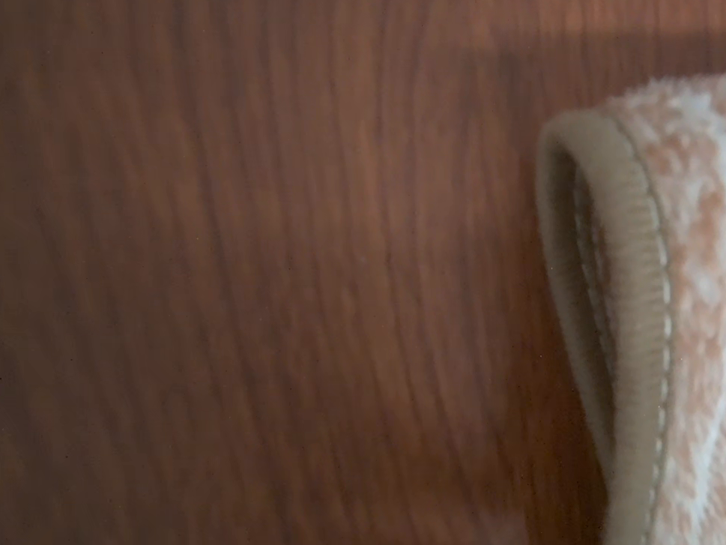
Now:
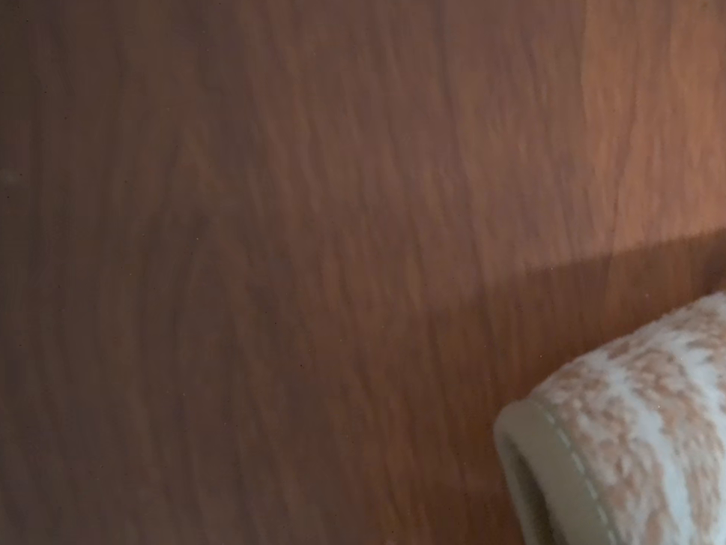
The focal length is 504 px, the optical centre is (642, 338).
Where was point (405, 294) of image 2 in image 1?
[641, 70]
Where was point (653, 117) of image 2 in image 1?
out of view
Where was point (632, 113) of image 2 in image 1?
out of view
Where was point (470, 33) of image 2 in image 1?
out of view
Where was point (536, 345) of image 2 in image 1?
out of view
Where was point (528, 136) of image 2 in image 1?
out of view
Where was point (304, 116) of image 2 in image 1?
out of view
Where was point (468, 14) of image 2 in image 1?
out of view
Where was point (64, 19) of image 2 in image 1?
out of view
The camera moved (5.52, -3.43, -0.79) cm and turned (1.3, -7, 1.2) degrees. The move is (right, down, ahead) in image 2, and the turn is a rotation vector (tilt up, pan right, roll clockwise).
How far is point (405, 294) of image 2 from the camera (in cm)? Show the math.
Match in image 1: (641, 70)
Lens distortion: small, but non-square pixels can throw off triangulation
Estimated depth ≈ 9.7 cm
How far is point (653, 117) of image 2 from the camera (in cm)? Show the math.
Match in image 1: out of view, so can't triangulate
Estimated depth ≈ 10.7 cm
